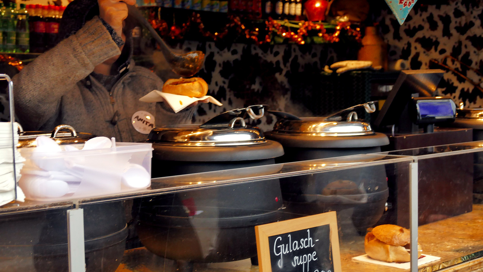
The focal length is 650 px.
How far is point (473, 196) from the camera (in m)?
2.029
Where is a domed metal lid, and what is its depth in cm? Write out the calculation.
Location: (214, 131)
Edges: (149, 139), (262, 115)
Span in the image = √((262 − 149)² + (139 − 115)²) = 116 px
Physical span ≈ 30.5 cm
Distance from the camera = focal length × physical span ÷ span in the image = 650 × 30.5 ÷ 116 = 170.9 cm
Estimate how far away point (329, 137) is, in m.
1.908
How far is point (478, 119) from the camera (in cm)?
246.2
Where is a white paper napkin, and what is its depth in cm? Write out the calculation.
Location: (397, 264)
Edges: (352, 259), (439, 259)
Span in the image = 439 − 352 = 87 px
Physical span ≈ 22.4 cm
Distance from the camera = focal length × physical span ÷ span in the image = 650 × 22.4 ÷ 87 = 167.4 cm
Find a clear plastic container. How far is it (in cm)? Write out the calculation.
Location: (85, 171)
Edges: (20, 177), (150, 165)
Span in the image = √((150 − 20)² + (177 − 165)²) = 131 px
Physical span ≈ 25.3 cm
Distance from the camera = focal length × physical span ÷ span in the image = 650 × 25.3 ÷ 131 = 125.5 cm
